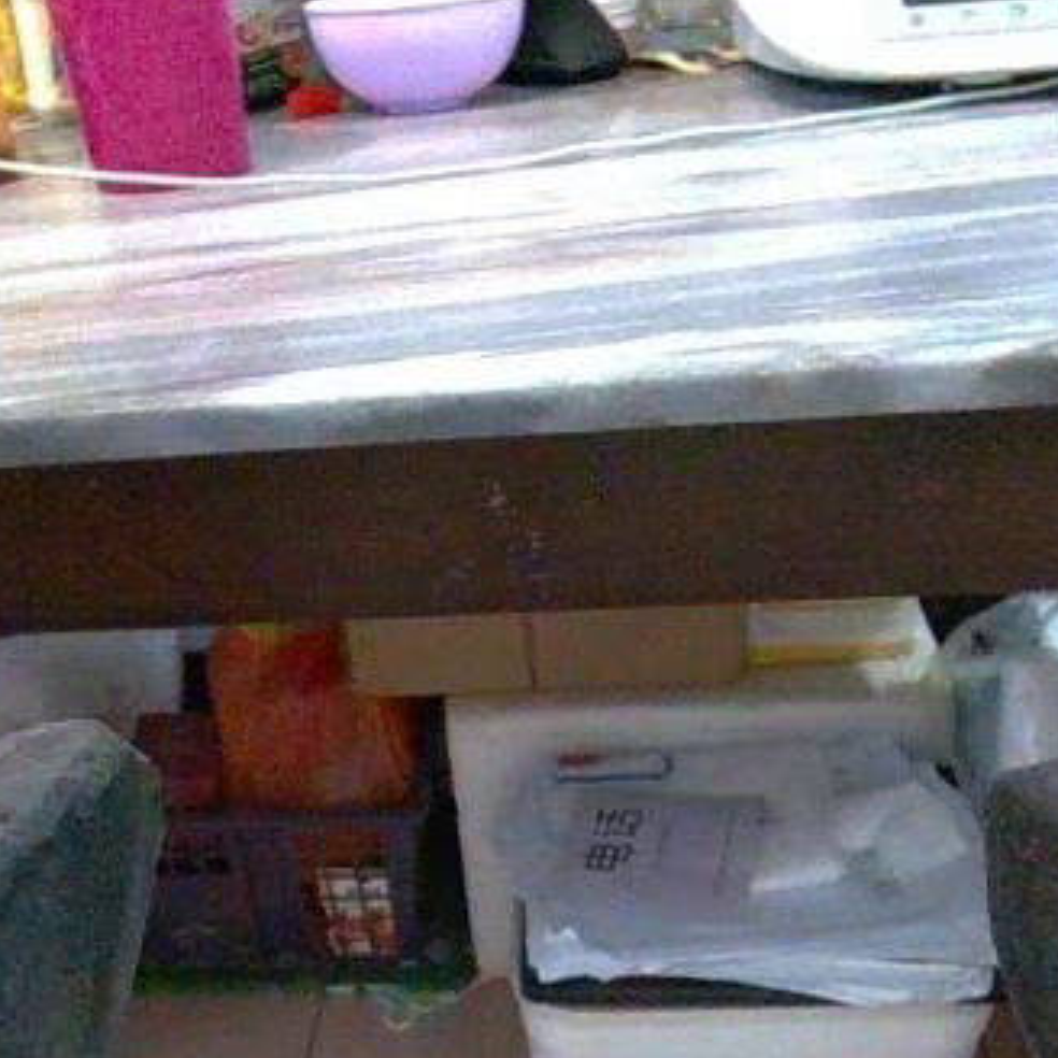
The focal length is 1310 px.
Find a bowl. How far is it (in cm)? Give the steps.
Position in the image: (404, 46)
Opposite edges: (314, 46), (514, 46)
Size in pixels = 514 - 314 = 200 px
Actual size ≈ 11.9 cm
Distance from the camera = focal length × actual size / size in pixels = 1310 × 11.9 / 200 = 77.9 cm
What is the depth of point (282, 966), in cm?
115.6
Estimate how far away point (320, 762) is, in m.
1.058
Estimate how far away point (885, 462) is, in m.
0.405
